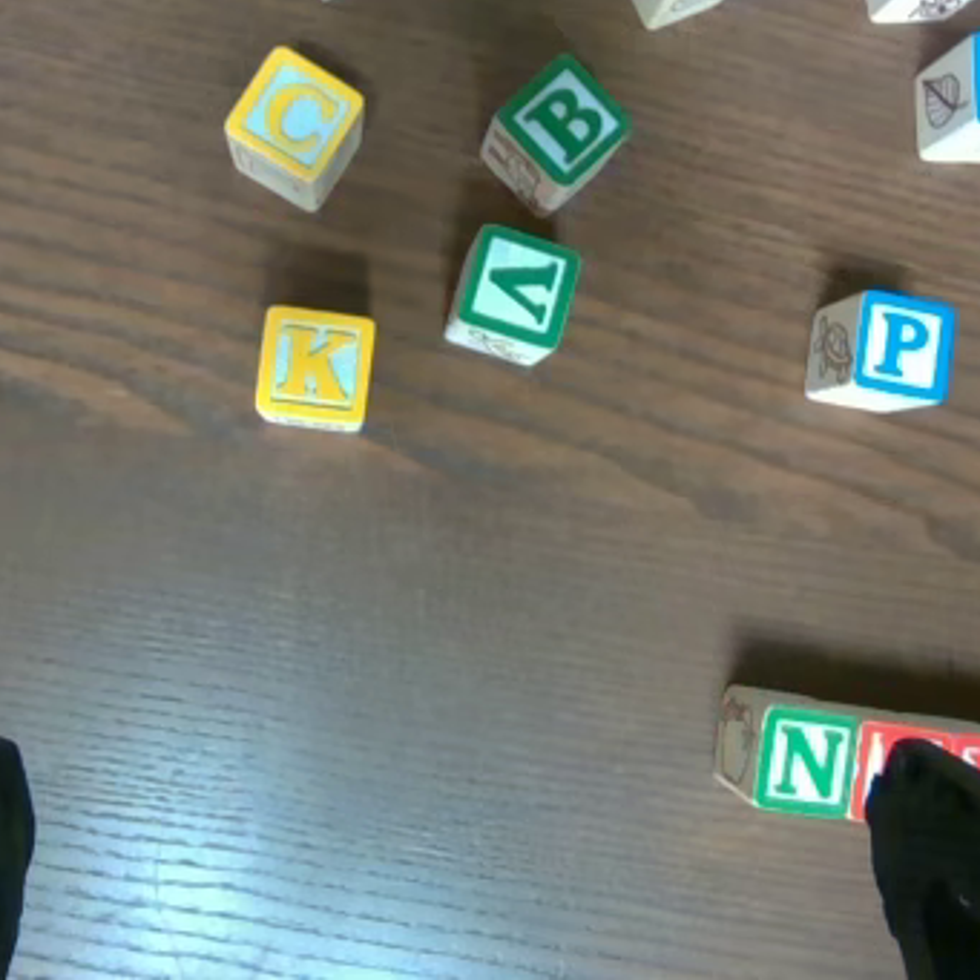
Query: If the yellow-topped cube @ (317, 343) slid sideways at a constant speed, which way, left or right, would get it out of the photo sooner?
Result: Left
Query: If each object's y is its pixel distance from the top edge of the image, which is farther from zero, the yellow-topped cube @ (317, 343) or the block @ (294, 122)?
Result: The yellow-topped cube
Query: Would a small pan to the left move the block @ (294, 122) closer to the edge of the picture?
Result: No
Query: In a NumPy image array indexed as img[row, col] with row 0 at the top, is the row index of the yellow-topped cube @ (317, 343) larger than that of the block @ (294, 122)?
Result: Yes
